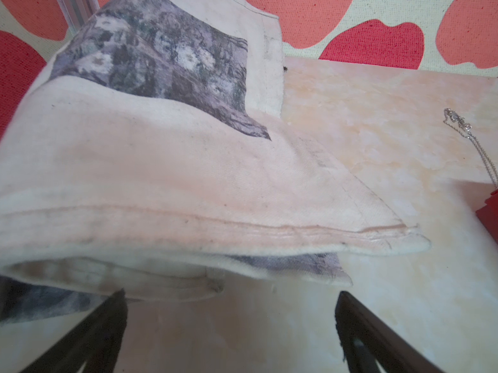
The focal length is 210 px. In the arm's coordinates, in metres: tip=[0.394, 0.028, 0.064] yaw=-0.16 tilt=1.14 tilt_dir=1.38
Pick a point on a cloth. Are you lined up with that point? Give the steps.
Cloth: at (150, 182)
Going straight down, the gripper lands at: (226, 318)
Gap right in the picture ~ -0.036 m
Gap up in the picture ~ 0.033 m
Picture right, in the arm's axes = (cos(yaw), sin(yaw)) = (cos(-0.16), sin(-0.16)) = (0.987, -0.159)
Picture up, in the arm's axes = (-sin(yaw), cos(yaw)) = (0.159, 0.987)
Move = gap right * picture right + gap up * picture up = -0.036 * (0.987, -0.159) + 0.033 * (0.159, 0.987) = (-0.030, 0.038) m
New position = tip + move = (0.394, 0.028) + (-0.030, 0.038) = (0.364, 0.066) m
Length of the move = sqrt((-0.030)**2 + 0.038**2) = 0.048 m
Lined up (within 0.02 m)? 0.048 >= 0.02, so no
